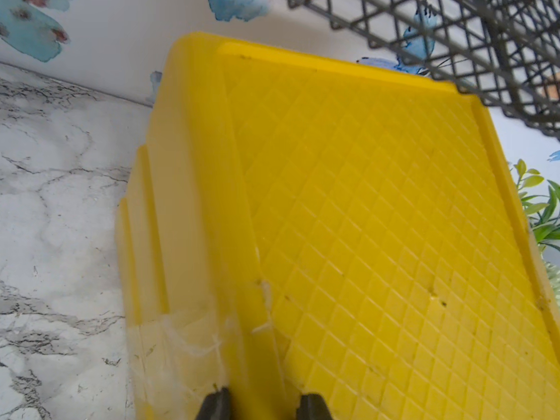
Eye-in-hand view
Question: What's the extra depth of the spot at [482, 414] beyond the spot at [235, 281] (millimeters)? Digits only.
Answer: 44

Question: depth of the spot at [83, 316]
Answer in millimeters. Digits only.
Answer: 259

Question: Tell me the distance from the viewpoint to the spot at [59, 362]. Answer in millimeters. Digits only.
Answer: 243

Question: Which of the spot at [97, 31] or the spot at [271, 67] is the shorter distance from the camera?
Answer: spot at [271, 67]

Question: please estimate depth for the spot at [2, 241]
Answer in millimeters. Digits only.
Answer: 246

